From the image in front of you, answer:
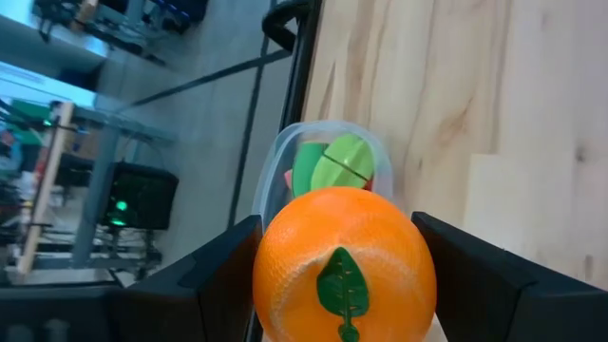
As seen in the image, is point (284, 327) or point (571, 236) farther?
point (571, 236)

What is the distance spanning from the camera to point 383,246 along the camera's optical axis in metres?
0.075

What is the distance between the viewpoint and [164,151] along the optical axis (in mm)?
2958

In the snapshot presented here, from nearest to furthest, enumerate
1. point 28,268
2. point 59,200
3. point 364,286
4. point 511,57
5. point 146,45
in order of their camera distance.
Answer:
point 364,286 < point 511,57 < point 28,268 < point 59,200 < point 146,45

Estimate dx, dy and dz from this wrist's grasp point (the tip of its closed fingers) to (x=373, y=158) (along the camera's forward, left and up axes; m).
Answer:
(0.174, -0.051, 0.034)

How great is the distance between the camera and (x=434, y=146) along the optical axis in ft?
0.960

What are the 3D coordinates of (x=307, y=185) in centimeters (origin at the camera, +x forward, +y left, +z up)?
(33.1, 0.0, -1.2)

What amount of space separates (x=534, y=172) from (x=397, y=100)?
0.481 ft

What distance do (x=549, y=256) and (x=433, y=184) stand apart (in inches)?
3.97

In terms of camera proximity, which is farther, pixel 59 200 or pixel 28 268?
pixel 59 200

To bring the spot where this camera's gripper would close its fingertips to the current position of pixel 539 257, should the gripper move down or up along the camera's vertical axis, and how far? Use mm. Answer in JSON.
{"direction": "down", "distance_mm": 42}

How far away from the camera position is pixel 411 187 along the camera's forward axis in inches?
11.83

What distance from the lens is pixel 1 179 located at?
2699mm

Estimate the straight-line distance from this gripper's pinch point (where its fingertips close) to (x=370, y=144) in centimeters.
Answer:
19.2

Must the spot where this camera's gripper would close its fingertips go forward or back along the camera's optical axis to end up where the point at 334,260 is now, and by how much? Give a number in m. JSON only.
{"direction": "back", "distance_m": 0.037}

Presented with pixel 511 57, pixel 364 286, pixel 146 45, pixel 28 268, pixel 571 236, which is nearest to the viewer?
pixel 364 286

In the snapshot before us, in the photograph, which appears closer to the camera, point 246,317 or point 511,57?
point 246,317

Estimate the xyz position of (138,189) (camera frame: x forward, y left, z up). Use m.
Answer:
(2.560, 1.412, -0.126)

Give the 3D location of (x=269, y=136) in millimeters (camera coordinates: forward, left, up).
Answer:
(1847, 226, 228)

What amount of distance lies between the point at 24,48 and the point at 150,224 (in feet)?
8.206

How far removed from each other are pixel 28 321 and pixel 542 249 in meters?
0.278

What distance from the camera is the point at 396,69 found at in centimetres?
33.9

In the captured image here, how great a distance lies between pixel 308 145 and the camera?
1.111ft

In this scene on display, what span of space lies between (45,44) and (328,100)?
4222 millimetres

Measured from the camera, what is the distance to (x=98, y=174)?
8.191 feet

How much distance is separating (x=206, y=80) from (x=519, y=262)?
2.838 metres

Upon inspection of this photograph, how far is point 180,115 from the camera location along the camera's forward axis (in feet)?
9.402
